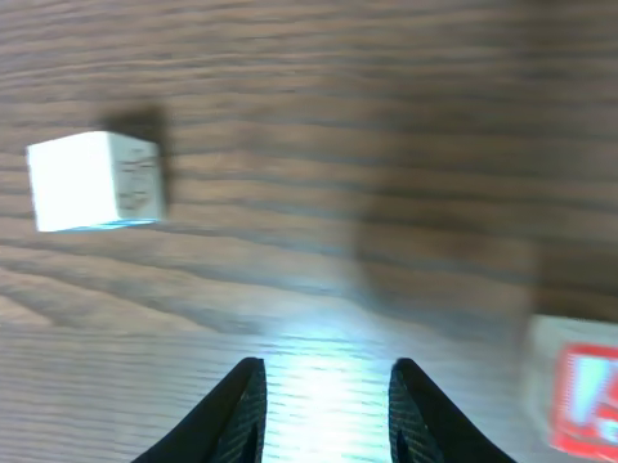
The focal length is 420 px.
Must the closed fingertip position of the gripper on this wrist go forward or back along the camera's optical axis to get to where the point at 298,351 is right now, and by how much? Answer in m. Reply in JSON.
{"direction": "forward", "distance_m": 0.060}

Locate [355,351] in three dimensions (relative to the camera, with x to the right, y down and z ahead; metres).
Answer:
(0.017, 0.043, 0.150)

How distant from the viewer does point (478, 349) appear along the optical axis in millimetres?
140

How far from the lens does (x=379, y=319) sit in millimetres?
147

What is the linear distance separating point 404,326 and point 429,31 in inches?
4.01

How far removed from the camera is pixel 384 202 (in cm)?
14.6

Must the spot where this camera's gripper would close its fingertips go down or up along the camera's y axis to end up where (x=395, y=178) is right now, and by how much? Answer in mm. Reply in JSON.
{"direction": "up", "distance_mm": 52}

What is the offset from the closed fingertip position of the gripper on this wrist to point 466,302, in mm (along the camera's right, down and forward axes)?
(51, -10, 45)

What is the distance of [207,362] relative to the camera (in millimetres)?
164

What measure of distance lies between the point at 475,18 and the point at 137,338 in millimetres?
173

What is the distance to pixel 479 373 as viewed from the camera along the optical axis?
140 mm

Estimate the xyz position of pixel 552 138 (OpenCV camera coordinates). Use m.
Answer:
(0.079, -0.030, 0.132)

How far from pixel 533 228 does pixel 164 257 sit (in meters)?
0.136

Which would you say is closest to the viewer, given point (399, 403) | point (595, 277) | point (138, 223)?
point (399, 403)

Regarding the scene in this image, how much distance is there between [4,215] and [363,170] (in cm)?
15.8

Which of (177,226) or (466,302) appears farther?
(177,226)

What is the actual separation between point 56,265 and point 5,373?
5.6cm

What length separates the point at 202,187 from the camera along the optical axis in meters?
0.162

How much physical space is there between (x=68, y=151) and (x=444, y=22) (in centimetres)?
13.3

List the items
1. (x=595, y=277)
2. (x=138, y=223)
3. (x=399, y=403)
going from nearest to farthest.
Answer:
1. (x=399, y=403)
2. (x=595, y=277)
3. (x=138, y=223)

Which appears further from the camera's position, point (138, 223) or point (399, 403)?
point (138, 223)

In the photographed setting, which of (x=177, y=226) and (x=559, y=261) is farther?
(x=177, y=226)

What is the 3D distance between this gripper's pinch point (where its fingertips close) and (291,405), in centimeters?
6.9

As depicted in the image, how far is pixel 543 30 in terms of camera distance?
13.2cm

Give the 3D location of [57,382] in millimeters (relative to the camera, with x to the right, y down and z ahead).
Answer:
(-108, 65, 182)

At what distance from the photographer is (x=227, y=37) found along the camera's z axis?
0.519ft

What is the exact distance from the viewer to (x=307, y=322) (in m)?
0.154
